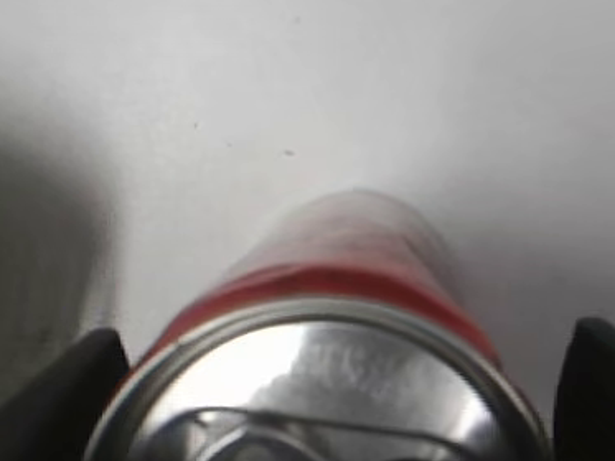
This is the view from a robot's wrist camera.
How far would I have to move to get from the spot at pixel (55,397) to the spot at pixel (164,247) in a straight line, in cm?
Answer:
~13.3 cm
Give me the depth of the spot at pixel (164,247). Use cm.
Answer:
~22.9 cm
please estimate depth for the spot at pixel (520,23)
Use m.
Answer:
~0.214 m
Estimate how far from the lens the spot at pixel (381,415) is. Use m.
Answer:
~0.087 m
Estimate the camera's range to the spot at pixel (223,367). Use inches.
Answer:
~3.5 in
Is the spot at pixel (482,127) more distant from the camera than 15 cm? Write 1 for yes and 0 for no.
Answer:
1
